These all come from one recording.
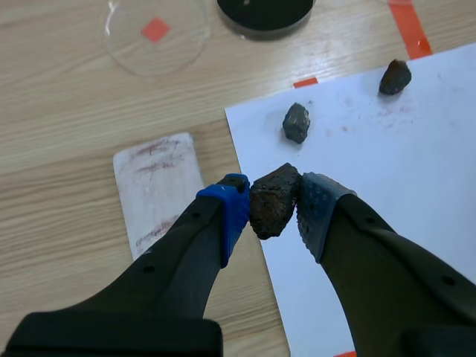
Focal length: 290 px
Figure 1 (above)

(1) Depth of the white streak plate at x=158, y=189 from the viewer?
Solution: I'd say 212mm.
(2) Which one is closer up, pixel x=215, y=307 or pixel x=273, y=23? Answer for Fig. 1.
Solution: Pixel x=215, y=307, it seems.
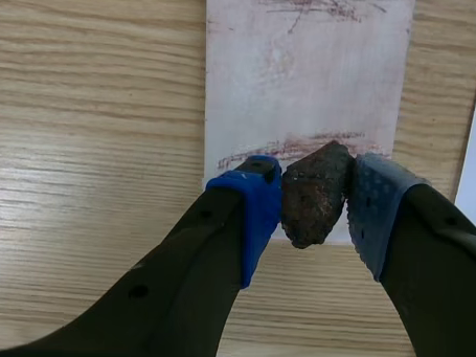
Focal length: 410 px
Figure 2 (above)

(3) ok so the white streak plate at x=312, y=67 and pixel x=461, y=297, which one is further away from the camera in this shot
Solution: The farther one is the white streak plate at x=312, y=67.
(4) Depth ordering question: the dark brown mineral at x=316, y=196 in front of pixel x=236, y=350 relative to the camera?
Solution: yes
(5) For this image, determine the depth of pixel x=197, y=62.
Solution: Maybe 137mm.
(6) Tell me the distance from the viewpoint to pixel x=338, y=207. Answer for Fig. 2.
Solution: About 138mm.
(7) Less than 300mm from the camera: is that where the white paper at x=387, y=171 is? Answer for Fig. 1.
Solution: yes
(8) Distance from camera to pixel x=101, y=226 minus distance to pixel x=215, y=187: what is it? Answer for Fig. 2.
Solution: 39mm behind.
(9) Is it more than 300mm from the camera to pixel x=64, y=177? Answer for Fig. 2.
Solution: no
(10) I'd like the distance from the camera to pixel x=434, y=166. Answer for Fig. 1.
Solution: Its depth is about 224mm.
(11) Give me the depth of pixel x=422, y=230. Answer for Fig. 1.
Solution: The depth is 215mm.
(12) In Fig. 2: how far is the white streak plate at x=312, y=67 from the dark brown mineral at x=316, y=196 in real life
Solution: Somewhere around 41mm.
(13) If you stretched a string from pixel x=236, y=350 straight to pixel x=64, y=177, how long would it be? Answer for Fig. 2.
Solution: 97mm or so.
